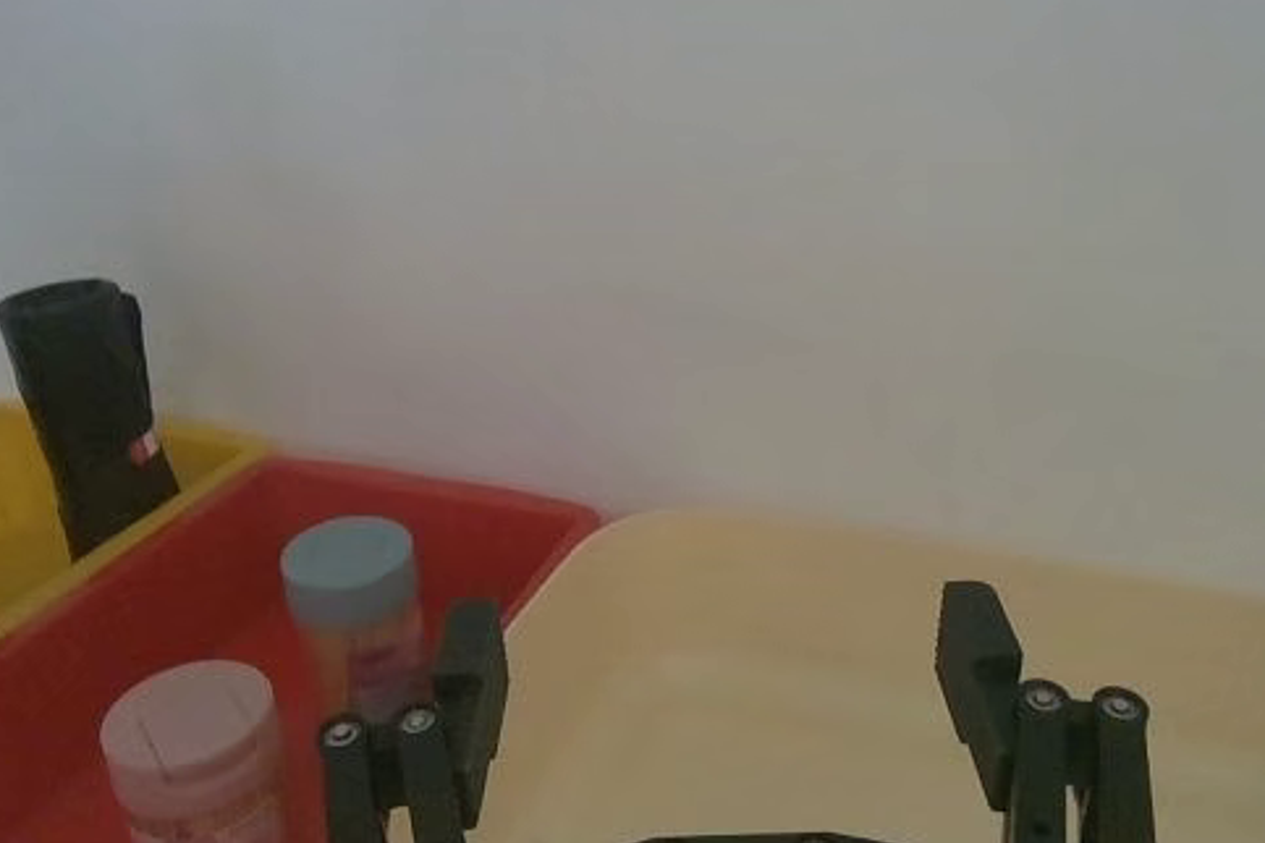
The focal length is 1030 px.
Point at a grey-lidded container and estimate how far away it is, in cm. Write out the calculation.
Pixel: (352, 574)
Opposite edges: (301, 628), (420, 609)
Size in pixels = √((420 − 301)² + (628 − 609)²) = 121 px
Real size ≈ 4.4 cm
Depth = focal length × real size ÷ size in pixels = 1030 × 4.4 ÷ 121 = 37.5 cm
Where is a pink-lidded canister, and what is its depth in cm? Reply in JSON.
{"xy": [189, 742], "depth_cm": 30.1}
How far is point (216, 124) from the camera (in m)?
0.458
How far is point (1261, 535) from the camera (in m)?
0.370
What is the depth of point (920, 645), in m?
0.424
